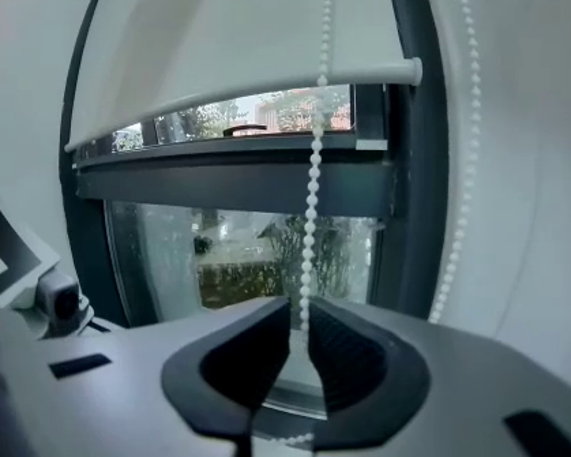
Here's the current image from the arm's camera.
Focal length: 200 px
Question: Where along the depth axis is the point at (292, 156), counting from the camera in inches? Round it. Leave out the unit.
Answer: 9

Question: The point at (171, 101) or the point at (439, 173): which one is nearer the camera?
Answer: point at (439, 173)

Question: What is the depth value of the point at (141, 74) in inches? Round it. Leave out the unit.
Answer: 8

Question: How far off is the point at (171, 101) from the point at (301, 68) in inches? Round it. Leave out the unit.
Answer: 6

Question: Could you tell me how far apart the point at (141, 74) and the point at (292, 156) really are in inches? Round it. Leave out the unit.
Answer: 10

